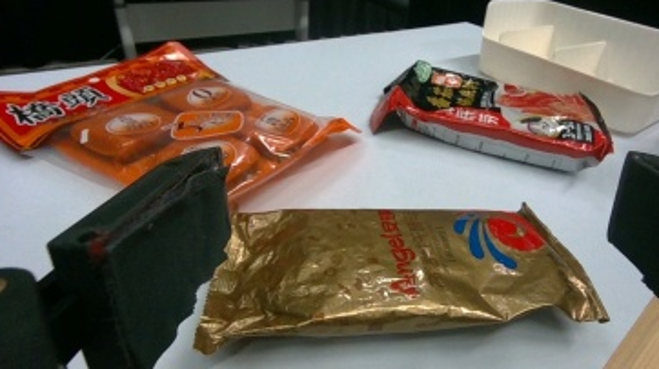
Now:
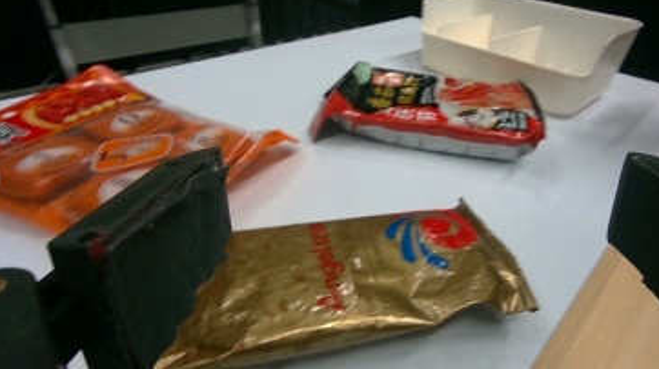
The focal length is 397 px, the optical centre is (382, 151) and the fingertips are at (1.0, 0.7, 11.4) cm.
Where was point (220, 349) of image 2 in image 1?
[299, 317]
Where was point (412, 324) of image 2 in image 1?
[483, 318]
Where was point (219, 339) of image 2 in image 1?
[296, 307]
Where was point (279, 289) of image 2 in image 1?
[353, 268]
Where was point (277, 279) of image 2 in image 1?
[351, 258]
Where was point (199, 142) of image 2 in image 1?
[268, 122]
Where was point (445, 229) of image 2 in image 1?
[511, 231]
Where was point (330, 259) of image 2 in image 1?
[401, 245]
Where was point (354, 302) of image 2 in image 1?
[425, 289]
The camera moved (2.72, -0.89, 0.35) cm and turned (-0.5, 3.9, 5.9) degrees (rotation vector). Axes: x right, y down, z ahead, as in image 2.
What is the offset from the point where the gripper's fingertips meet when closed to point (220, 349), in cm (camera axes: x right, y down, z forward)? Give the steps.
Match in image 1: (299, 317)
Lens distortion: small
Without the rotation = (299, 317) rotated by (0.5, -3.9, -5.9) degrees = (288, 325)
Disparity in x = 288 - 220 = 68 px
Pixels from centre = 288 - 382 = -94 px
Depth = (focal length · move right - pixels from centre · move ahead) / disparity = (397 · 2.72 - (-94) · 0.35) / 68 = (1079.84 - (-32.9)) / 68 = 1112.74 / 68 = 16.4 cm
Right of the camera ≈ -6.7 cm
Down from the camera ≈ 8.4 cm
From the fingertips = (right, down, depth) - fingertips = (-6.7, 8.4, 16.4) - (1.0, 0.7, 11.4) = (-7.7, 7.7, 5.0) cm
If I closed now, would that point be between the fingertips? no
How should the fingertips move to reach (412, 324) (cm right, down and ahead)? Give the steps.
Match in image 1: (483, 318)
Lens distortion: small
Without the rotation = (483, 318) rotated by (0.5, -3.9, -5.9) degrees = (470, 302)
Disparity in x = 470 - 412 = 58 px
Pixels from centre = 470 - 382 = 88 px
Depth = (focal length · move right - pixels from centre · move ahead) / disparity = (397 · 2.72 - 88 · 0.35) / 58 = (1079.84 - 30.8) / 58 = 1049.04 / 58 = 18.1 cm
Right of the camera = (x - centre x) · depth / focal length = (412 - 382) · 18.1 / 397 = 1.4 cm
Down from the camera = (y - centre y) · depth / focal length = (324 - 151) · 18.1 / 397 = 7.9 cm
From the fingertips = (right, down, depth) - fingertips = (1.4, 7.9, 18.1) - (1.0, 0.7, 11.4) = (0.4, 7.2, 6.7) cm
If I closed now, would that point be between the fingertips? no
